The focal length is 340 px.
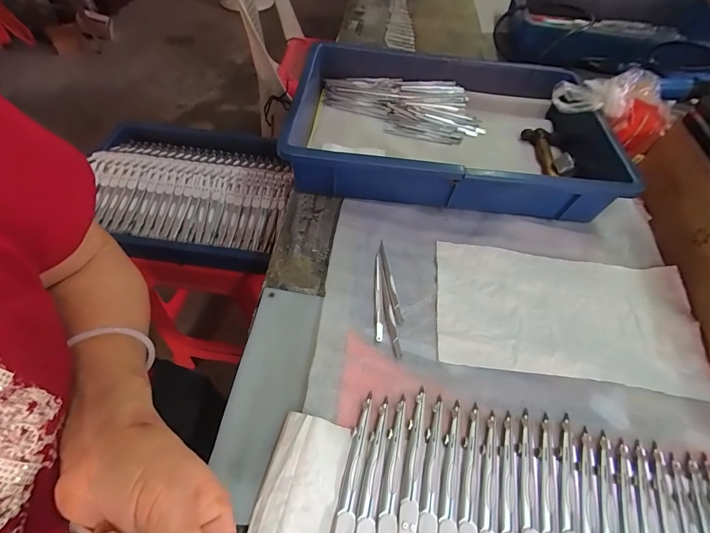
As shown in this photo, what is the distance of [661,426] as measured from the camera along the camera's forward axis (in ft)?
1.02

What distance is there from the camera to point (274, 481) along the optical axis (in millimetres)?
258

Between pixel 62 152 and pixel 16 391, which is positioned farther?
pixel 62 152

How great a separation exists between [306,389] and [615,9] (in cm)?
107.3

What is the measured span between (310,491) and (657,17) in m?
1.18

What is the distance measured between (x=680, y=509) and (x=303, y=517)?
11.97 inches

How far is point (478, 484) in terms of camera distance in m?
0.28

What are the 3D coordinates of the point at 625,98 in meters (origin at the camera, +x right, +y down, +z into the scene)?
(0.376, -0.234, 0.473)

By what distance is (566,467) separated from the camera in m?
0.29

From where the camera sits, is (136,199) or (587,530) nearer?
(587,530)

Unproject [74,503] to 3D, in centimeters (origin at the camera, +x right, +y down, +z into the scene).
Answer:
(-15.2, 12.8, 18.4)

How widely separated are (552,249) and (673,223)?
0.15m

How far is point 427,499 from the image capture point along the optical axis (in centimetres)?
26.6

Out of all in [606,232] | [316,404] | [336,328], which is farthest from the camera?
[606,232]

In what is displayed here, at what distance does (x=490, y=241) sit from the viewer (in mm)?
422

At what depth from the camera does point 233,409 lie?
0.956 feet

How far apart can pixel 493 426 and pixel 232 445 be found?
0.22 metres

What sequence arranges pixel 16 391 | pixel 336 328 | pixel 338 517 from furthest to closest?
pixel 336 328
pixel 338 517
pixel 16 391

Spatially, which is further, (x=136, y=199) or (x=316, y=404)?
(x=136, y=199)

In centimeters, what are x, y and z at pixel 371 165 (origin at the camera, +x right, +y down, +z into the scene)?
(1.8, -11.5, 38.9)

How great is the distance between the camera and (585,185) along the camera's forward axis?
0.39m

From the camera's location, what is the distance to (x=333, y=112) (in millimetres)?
563

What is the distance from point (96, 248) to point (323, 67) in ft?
1.47
